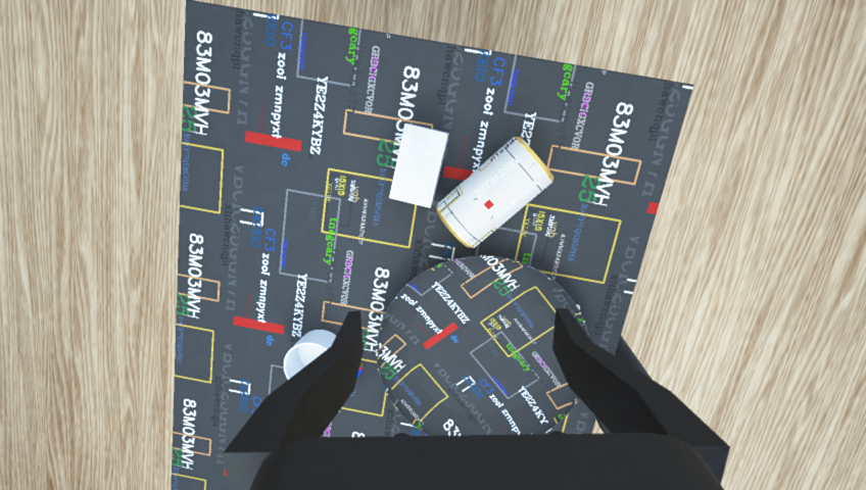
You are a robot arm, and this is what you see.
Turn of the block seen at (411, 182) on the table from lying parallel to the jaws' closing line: 76 deg
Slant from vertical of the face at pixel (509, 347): 90 deg
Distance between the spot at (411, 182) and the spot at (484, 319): 20.2 cm
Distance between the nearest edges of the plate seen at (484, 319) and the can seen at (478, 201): 1.3 cm
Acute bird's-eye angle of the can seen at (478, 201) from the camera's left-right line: 42 deg
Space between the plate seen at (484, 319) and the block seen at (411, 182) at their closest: 6.9 cm
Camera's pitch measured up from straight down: 15 deg
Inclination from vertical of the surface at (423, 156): 90 deg
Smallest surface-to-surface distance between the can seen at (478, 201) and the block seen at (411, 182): 0.6 cm
